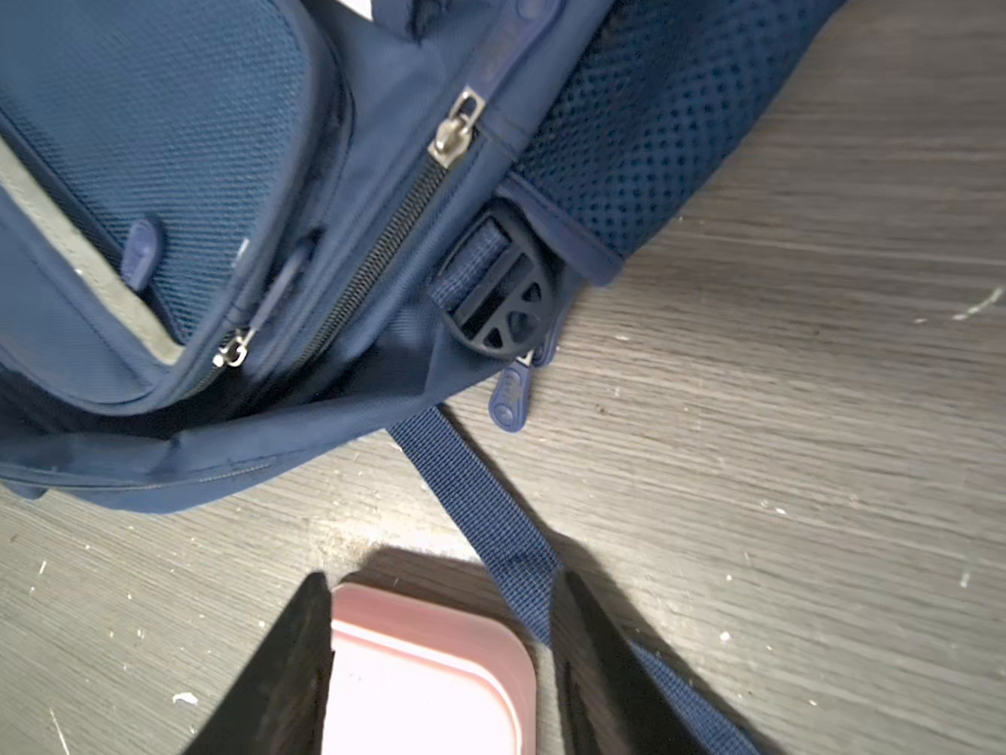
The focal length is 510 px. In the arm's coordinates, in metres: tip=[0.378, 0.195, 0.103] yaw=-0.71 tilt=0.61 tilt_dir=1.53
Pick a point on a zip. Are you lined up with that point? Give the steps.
Zip: pixel (533, 6)
Going straight down, the gripper lands at: (559, 465)
Offset right in the image ≈ 0.007 m, ignoring height (the point only appears left of the landing spot because of the viewpoint)
Offset up in the image ≈ 0.113 m
Image right, in the arm's axes = (cos(yaw), sin(yaw)) = (cos(-0.71), sin(-0.71)) = (0.758, -0.652)
Image up, in the arm's axes = (-sin(yaw), cos(yaw)) = (0.652, 0.758)
Move = offset right × image right + offset up × image up = 0.007 × (0.758, -0.652) + 0.113 × (0.652, 0.758) = (0.079, 0.081) m
New position = tip + move = (0.378, 0.195) + (0.079, 0.081) = (0.457, 0.276) m
Length of the move = √(0.079² + 0.081²) = 0.113 m
Lined up (within 0.02 m)? 0.113 ≥ 0.02, so no
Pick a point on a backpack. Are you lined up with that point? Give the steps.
Backpack: pixel (202, 213)
Going straight down, the gripper lands at: (559, 465)
Offset right in the image ≈ -0.088 m
Offset up in the image ≈ 0.075 m
Image right, in the arm's axes = (cos(yaw), sin(yaw)) = (cos(-0.71), sin(-0.71)) = (0.758, -0.652)
Image up, in the arm's axes = (-sin(yaw), cos(yaw)) = (0.652, 0.758)
Move = offset right × image right + offset up × image up = -0.088 × (0.758, -0.652) + 0.075 × (0.652, 0.758) = (-0.018, 0.114) m
New position = tip + move = (0.378, 0.195) + (-0.018, 0.114) = (0.360, 0.309) m
Length of the move = √((-0.018)² + 0.114²) = 0.115 m
Lined up (within 0.02 m)? 0.115 ≥ 0.02, so no
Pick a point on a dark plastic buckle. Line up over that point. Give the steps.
Dark plastic buckle: pixel (503, 316)
Going straight down, the gripper lands at: (559, 465)
Offset right in the image ≈ -0.004 m
Offset up in the image ≈ 0.048 m
Image right, in the arm's axes = (cos(yaw), sin(yaw)) = (cos(-0.71), sin(-0.71)) = (0.758, -0.652)
Image up, in the arm's axes = (-sin(yaw), cos(yaw)) = (0.652, 0.758)
Move = offset right × image right + offset up × image up = -0.004 × (0.758, -0.652) + 0.048 × (0.652, 0.758) = (0.028, 0.039) m
New position = tip + move = (0.378, 0.195) + (0.028, 0.039) = (0.406, 0.234) m
Length of the move = √(0.028² + 0.039²) = 0.048 m
Lined up to begin with (within 0.02 m)? 0.048 ≥ 0.02, so no
